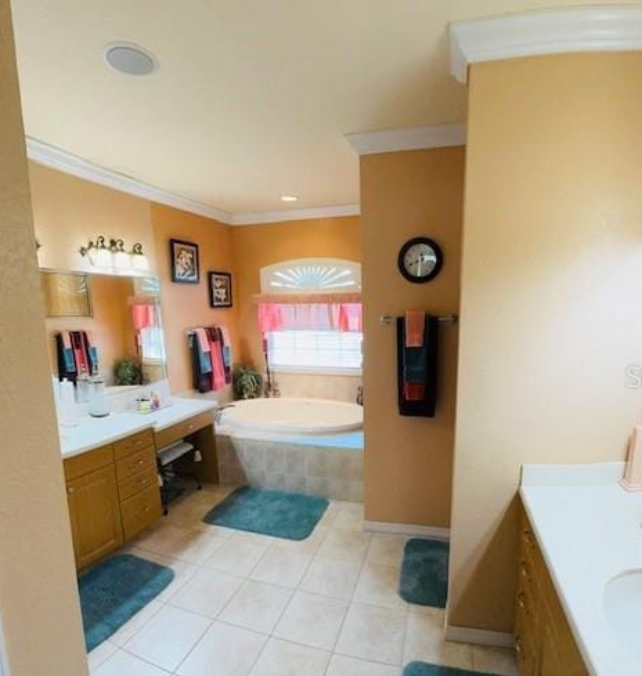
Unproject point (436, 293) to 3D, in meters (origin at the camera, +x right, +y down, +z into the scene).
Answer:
(0.75, -0.27, 2.64)

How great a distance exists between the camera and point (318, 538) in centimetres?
279

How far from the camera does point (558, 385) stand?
5.43 feet

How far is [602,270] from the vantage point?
1599 millimetres

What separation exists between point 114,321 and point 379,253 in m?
2.18

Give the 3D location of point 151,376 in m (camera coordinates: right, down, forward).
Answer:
(-1.49, 0.36, 3.64)

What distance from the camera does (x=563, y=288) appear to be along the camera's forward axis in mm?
1625

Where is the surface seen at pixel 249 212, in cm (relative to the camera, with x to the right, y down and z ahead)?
(-76, -133, 458)

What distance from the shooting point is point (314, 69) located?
6.18 ft

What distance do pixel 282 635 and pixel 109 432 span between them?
164cm

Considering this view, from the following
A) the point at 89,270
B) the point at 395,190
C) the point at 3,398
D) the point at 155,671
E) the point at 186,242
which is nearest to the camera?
the point at 3,398

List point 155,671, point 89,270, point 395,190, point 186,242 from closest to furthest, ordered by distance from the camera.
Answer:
1. point 155,671
2. point 395,190
3. point 89,270
4. point 186,242

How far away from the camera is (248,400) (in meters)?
4.64

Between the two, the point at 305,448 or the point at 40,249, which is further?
the point at 305,448

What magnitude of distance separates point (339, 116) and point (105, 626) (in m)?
3.00

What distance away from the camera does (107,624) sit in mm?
2065

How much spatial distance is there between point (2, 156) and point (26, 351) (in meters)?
0.35

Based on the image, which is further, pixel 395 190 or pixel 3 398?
pixel 395 190

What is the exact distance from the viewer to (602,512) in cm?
145

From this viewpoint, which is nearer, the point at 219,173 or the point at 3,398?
the point at 3,398

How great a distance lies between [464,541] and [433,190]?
6.66ft

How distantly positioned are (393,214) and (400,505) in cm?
199

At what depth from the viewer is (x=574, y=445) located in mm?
1656
